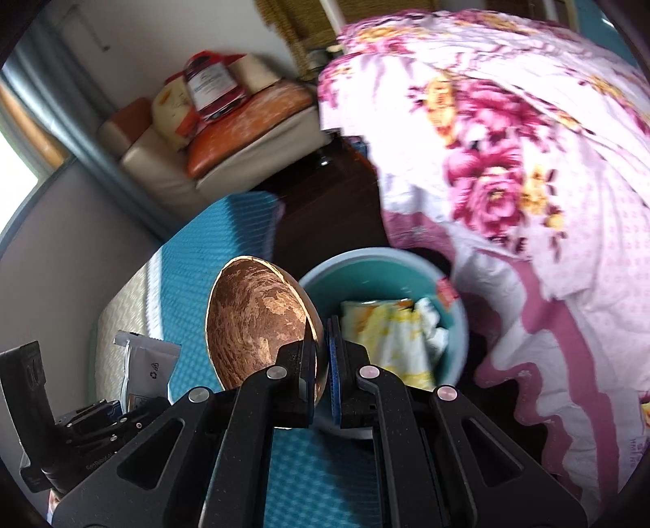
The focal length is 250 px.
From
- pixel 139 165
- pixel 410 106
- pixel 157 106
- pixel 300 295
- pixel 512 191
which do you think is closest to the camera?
pixel 300 295

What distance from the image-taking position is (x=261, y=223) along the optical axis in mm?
509

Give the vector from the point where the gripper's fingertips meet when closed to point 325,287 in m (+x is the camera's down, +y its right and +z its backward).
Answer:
(0.000, 0.005, -0.224)

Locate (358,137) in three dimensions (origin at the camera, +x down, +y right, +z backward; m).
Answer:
(-0.298, 0.091, -0.540)

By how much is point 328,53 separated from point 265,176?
3.647ft

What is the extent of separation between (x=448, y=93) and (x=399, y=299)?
1.022 ft

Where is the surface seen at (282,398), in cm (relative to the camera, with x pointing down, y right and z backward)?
(4.4, -1.2, -7.1)

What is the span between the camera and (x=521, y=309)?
0.773 feet

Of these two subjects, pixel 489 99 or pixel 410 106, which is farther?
pixel 410 106

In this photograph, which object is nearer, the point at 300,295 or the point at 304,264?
the point at 300,295

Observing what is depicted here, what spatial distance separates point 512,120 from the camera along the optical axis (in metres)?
0.178

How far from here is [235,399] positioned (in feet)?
0.211

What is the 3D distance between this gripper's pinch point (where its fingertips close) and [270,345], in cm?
4.6

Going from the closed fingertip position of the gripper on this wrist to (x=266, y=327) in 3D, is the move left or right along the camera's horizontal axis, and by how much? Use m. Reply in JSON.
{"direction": "left", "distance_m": 0.036}

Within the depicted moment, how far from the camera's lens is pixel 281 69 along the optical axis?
1255mm

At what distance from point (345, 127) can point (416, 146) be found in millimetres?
280

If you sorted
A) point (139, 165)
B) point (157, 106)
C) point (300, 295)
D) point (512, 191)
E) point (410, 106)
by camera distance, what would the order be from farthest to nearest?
point (157, 106)
point (139, 165)
point (410, 106)
point (512, 191)
point (300, 295)

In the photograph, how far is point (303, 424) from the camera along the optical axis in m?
0.066

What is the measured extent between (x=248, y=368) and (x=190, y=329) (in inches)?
8.21

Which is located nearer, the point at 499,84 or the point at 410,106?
the point at 499,84

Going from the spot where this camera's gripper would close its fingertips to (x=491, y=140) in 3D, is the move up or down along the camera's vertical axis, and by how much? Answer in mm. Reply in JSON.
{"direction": "up", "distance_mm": 171}

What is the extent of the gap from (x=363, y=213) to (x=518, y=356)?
0.818 metres

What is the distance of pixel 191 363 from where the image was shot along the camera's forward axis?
280mm

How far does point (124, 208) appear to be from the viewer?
2.831 feet

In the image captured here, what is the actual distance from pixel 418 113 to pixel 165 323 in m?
0.502

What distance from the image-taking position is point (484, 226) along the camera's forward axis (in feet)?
0.768

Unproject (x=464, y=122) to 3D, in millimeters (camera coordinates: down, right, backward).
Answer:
(-161, 166, -219)
